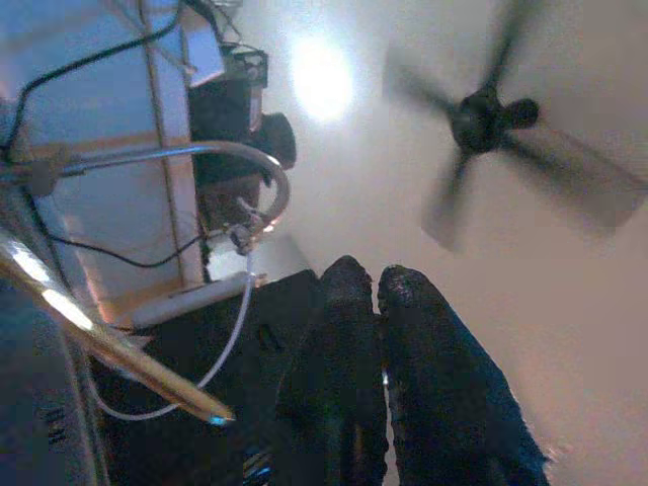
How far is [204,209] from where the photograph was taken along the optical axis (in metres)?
0.716

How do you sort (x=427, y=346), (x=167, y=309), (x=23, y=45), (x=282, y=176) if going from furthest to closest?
(x=167, y=309) → (x=282, y=176) → (x=23, y=45) → (x=427, y=346)

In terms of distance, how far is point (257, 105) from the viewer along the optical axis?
0.733m

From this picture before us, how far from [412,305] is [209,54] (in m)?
0.519

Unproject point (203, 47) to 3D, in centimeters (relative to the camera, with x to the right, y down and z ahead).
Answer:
(-15.1, -24.5, 49.0)

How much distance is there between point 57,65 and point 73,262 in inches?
13.69

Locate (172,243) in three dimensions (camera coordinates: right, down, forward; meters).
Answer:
(-0.277, -0.008, 0.730)

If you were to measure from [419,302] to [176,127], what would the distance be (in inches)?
22.35

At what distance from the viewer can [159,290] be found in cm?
79.7

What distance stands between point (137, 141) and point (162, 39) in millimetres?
149

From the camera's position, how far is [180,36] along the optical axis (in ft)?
1.547

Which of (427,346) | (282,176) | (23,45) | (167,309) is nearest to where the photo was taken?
(427,346)

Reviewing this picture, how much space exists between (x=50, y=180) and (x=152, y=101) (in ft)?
0.529

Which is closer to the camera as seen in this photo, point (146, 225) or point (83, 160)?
point (83, 160)

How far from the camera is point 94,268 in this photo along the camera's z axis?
0.703m

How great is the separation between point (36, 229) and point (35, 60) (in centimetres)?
24.4

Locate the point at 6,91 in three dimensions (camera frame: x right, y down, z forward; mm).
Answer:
(-347, -171, 437)

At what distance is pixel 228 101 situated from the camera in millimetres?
679

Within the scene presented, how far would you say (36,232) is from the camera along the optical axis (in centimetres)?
57.0

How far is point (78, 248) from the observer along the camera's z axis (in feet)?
2.166

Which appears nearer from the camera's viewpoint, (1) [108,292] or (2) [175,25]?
(2) [175,25]

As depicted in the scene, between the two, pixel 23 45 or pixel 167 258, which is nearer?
pixel 23 45

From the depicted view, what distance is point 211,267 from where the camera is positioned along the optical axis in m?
0.828
